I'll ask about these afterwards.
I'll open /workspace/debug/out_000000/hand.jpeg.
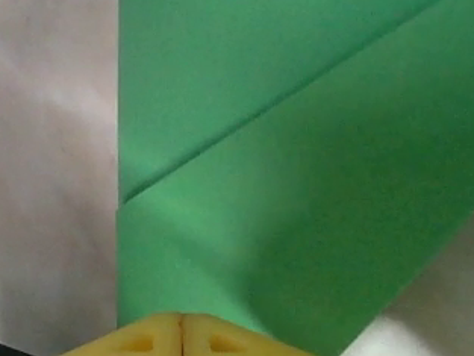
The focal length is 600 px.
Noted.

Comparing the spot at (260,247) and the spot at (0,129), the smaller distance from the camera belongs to the spot at (260,247).
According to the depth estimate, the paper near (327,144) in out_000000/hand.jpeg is 4.0 inches from the camera.
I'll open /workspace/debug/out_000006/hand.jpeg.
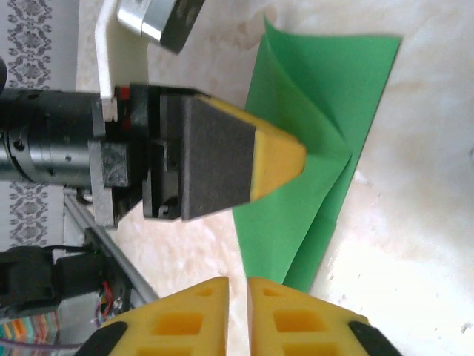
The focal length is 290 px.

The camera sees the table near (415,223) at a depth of 5.3 inches.
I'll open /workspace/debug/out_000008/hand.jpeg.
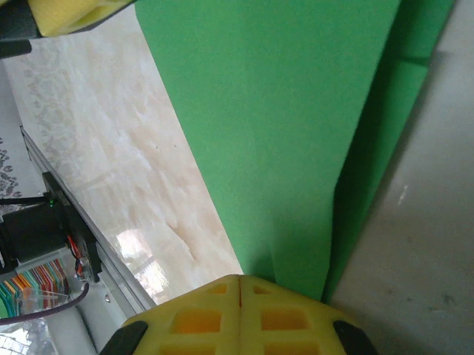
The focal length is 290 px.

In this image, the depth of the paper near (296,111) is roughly 2.6 inches.
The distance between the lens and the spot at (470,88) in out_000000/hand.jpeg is 3.3 inches.
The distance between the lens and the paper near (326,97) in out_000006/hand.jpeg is 6.6 inches.
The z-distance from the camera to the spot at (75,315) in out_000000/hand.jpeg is 6.5 inches.
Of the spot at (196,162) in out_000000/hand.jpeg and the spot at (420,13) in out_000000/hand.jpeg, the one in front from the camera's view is the spot at (420,13) in out_000000/hand.jpeg.
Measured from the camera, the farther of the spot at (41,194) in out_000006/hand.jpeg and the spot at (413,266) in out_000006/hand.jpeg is the spot at (41,194) in out_000006/hand.jpeg.
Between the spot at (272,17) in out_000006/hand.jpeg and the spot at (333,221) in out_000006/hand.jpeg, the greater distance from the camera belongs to the spot at (272,17) in out_000006/hand.jpeg.
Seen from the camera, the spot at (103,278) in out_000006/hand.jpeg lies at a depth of 17.3 inches.
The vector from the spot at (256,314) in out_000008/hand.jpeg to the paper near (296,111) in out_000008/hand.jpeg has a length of 1.9 inches.
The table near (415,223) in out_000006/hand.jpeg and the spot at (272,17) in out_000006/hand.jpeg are 6.1 inches apart.
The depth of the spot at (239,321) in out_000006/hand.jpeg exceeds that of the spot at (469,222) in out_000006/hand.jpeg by 4.4 inches.
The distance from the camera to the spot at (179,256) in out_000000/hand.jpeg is 5.2 inches.
